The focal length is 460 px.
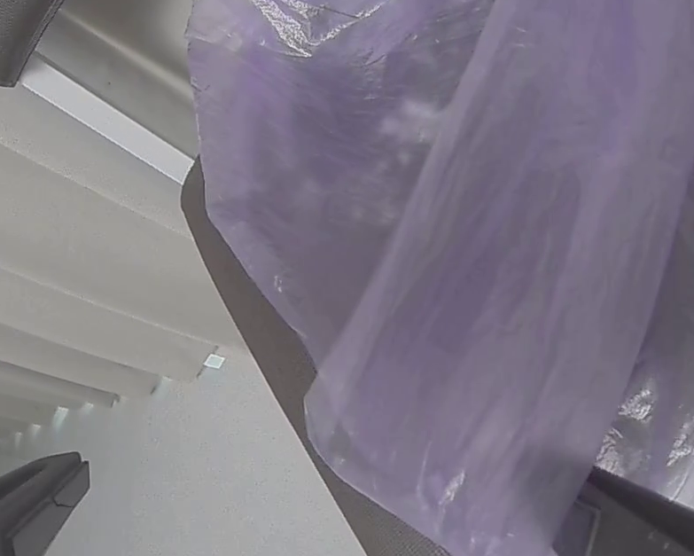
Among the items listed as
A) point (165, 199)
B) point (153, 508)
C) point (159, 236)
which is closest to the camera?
point (165, 199)

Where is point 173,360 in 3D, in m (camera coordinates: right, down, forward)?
(-0.357, 0.176, 0.905)

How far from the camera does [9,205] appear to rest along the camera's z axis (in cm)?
47.6

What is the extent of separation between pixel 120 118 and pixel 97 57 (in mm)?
109

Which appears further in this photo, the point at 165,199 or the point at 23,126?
the point at 165,199

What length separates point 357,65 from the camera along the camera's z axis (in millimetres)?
206

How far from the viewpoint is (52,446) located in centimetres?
130.4

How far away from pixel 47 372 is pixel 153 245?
529 mm

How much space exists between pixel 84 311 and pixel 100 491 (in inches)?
26.54

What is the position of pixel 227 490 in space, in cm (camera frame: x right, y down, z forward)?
(-21.8, 40.8, 81.4)

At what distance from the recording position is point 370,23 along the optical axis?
206 millimetres

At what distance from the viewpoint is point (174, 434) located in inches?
37.90

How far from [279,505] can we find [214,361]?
353 mm

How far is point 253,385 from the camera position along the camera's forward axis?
2.860 ft

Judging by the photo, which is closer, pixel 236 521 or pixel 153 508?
pixel 236 521

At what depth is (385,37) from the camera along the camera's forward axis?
202 millimetres

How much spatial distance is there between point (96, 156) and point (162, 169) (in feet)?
0.28

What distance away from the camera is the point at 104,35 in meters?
0.37

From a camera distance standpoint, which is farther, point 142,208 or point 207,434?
point 207,434

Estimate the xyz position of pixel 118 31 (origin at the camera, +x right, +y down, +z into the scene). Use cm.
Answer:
(-21.9, -23.9, 37.1)

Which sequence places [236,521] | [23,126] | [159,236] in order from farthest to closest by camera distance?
1. [236,521]
2. [159,236]
3. [23,126]

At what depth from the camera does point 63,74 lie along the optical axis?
297mm

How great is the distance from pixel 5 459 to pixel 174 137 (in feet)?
6.24
